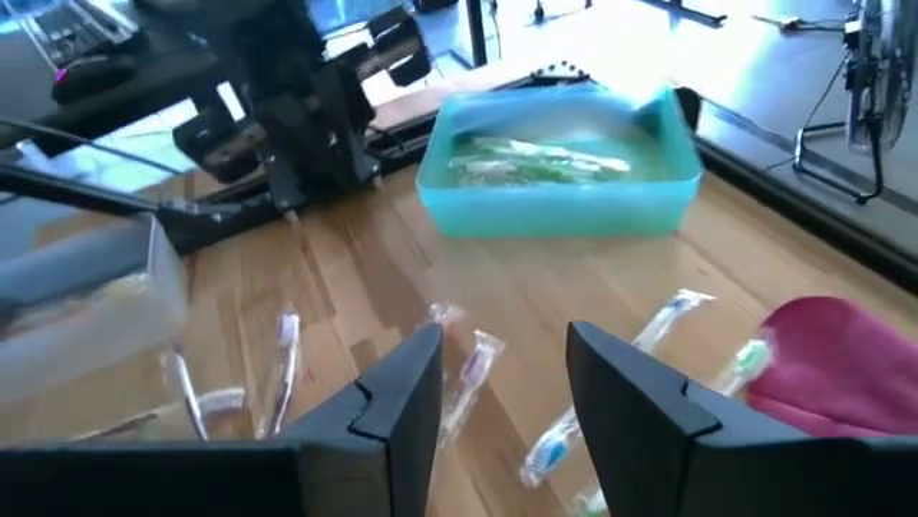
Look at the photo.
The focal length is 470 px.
Query: Suppose the robot wants the magenta cloth at (836, 388) dead centre in its view. Should it rotate the camera left or right?
A: left B: right
Result: B
Query: If grasping right here misses the toothbrush at (753, 359), should the retry be further to the left or right in the camera view?
A: right B: left
Result: A
